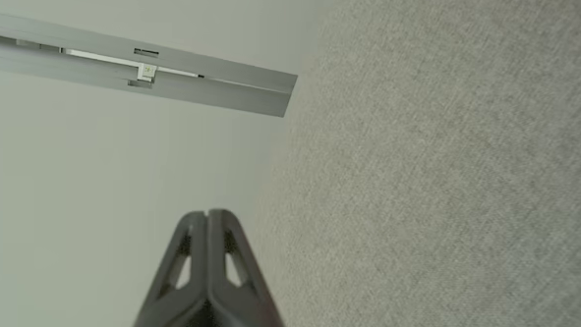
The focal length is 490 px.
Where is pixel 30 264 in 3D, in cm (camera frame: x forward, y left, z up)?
(81.6, 47.1, -18.6)

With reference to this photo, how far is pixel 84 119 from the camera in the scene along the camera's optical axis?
698 millimetres

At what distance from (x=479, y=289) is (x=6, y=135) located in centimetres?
69.7

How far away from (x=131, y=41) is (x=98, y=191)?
261 millimetres

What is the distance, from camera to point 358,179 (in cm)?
28.5

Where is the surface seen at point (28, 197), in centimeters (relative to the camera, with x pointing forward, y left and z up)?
(74.1, 43.1, -5.6)

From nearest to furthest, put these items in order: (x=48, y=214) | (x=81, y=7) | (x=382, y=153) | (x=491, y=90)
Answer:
(x=491, y=90), (x=382, y=153), (x=81, y=7), (x=48, y=214)

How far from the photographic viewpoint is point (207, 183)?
81.4cm

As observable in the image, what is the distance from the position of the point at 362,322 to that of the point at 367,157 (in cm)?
8.8

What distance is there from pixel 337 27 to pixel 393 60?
97mm

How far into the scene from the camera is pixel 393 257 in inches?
9.60

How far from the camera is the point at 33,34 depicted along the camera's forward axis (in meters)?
0.624

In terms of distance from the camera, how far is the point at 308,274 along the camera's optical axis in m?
0.321

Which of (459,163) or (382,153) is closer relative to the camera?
(459,163)

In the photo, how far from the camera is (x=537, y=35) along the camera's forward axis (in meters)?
0.193

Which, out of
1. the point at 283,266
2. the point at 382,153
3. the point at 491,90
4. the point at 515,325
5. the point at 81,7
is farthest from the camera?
the point at 81,7

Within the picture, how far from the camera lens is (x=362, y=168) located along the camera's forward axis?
28.3 centimetres

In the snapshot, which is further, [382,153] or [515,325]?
[382,153]

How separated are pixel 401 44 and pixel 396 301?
0.131 m

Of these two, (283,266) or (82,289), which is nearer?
(283,266)

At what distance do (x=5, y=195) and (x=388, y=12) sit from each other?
69.2 centimetres

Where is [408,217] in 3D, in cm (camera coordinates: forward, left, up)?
(24.0, -5.3, -2.5)

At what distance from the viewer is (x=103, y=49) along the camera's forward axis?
66.1cm
